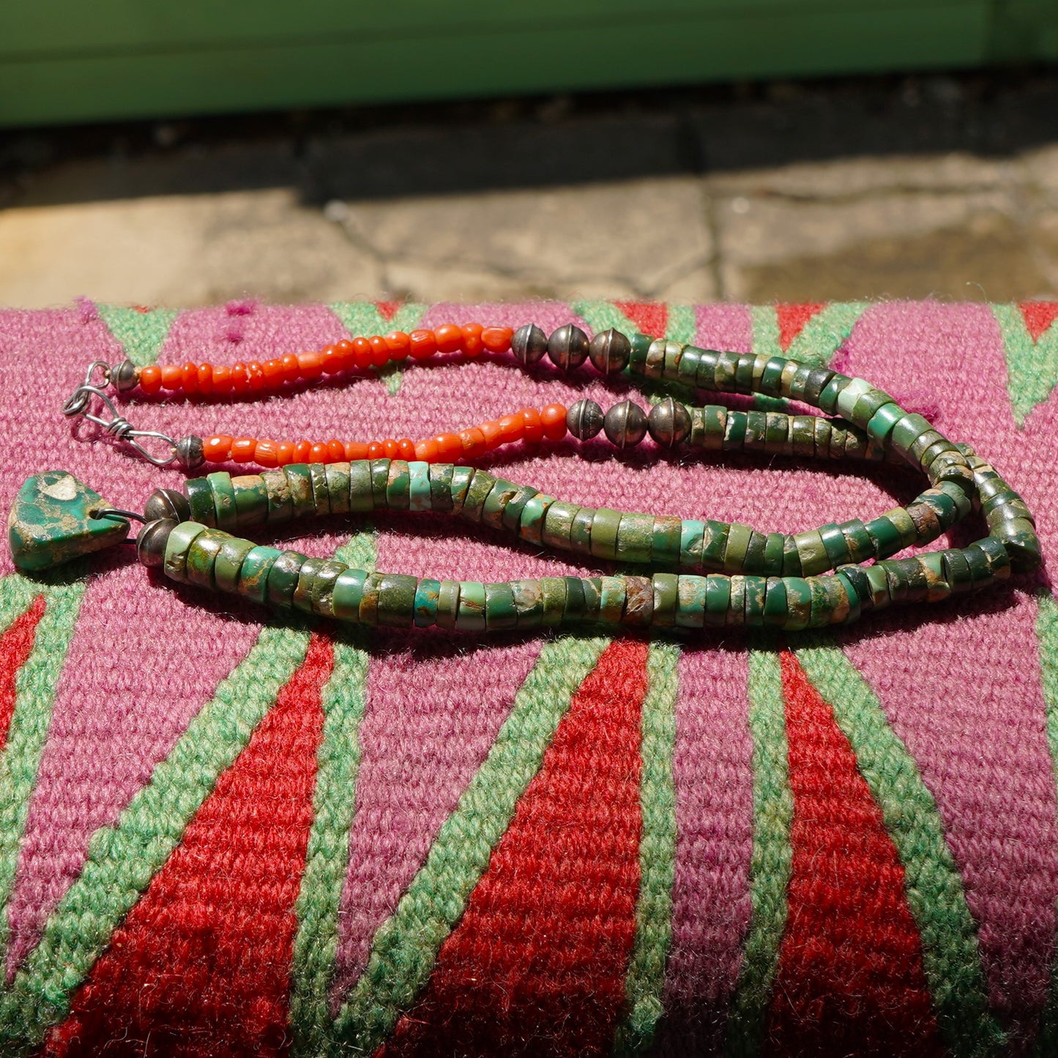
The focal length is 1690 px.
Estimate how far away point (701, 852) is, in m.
0.271
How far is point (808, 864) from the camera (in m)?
0.271
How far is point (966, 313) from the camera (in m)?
0.332
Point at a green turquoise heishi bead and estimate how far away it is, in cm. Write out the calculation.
Location: (180, 549)
Edge pixels: (169, 579), (190, 522)
Apparent size = √((190 - 169)² + (579 - 522)²) = 61 px
True size ≈ 1.0 cm
Distance = focal length × true size / apparent size = 1690 × 1.0 / 61 = 27.7 cm
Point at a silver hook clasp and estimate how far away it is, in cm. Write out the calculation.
Location: (116, 419)
Edge pixels: (77, 387), (170, 463)
Apparent size = √((170 - 77)² + (463 - 387)²) = 120 px
True size ≈ 2.2 cm
Distance = focal length × true size / apparent size = 1690 × 2.2 / 120 = 31.0 cm
